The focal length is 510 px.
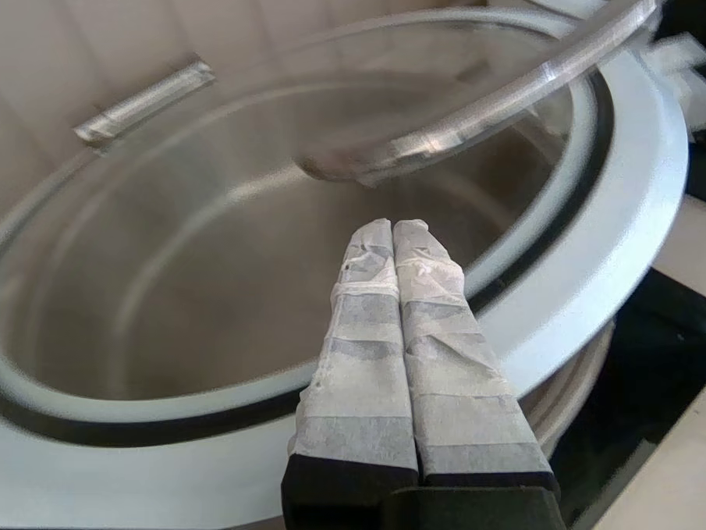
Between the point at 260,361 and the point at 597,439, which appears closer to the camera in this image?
the point at 597,439

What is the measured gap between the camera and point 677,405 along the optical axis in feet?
1.01

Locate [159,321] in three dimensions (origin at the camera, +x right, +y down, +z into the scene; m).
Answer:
(-0.139, 0.040, 0.362)

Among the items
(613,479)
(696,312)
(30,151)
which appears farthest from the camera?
(30,151)

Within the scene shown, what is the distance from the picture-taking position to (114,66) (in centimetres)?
41.5

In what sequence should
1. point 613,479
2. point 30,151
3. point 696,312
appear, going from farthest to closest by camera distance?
1. point 30,151
2. point 696,312
3. point 613,479

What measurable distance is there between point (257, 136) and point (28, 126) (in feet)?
0.60

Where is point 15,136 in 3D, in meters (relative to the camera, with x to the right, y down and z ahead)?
(-0.265, -0.101, 0.397)

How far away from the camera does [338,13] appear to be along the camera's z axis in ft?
1.70

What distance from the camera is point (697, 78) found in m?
0.23

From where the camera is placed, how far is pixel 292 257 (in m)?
0.39

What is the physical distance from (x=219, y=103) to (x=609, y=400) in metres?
0.34

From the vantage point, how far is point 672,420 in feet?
1.00

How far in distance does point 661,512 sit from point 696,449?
0.145 ft

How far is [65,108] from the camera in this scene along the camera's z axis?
40.9 centimetres

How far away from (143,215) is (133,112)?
0.08m

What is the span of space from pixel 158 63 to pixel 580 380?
1.345 feet

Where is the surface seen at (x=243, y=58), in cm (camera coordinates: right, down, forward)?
(-10.4, -19.5, 48.2)

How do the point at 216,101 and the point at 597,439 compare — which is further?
the point at 216,101

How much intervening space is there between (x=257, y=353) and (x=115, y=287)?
0.11 metres

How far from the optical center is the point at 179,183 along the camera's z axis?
38.2cm

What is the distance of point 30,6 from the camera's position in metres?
0.36
